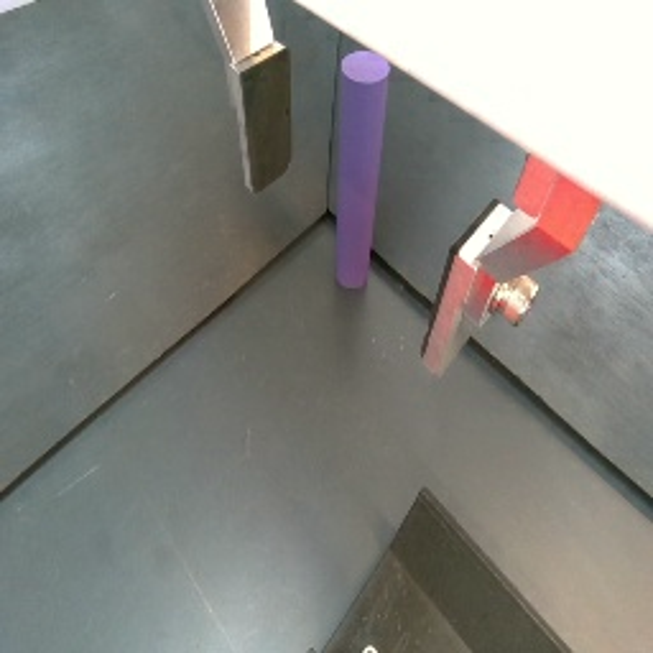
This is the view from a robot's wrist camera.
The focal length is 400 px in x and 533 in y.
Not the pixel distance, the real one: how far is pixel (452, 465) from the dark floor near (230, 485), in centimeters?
16.4
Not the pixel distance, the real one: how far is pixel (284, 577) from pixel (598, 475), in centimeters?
23.6
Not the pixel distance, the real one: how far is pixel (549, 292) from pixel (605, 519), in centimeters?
12.8
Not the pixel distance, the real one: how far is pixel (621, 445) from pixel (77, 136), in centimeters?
43.1
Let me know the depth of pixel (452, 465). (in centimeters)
29.7
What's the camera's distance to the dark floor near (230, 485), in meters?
0.289
